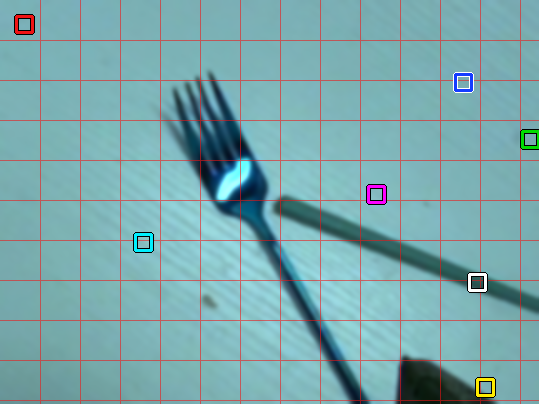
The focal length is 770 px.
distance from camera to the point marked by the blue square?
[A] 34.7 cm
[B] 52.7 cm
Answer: A
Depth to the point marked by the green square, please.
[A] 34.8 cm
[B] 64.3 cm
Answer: A
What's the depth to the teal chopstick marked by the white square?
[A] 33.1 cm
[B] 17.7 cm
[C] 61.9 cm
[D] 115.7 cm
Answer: A
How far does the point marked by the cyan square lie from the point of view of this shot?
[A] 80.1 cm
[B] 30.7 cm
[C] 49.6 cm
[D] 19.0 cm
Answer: B
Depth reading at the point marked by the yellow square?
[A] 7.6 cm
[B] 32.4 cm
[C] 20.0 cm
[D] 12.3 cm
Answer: B
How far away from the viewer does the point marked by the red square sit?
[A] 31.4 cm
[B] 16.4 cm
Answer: A
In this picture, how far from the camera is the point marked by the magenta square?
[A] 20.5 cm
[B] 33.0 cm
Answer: B
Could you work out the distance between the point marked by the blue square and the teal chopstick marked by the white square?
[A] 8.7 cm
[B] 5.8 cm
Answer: A
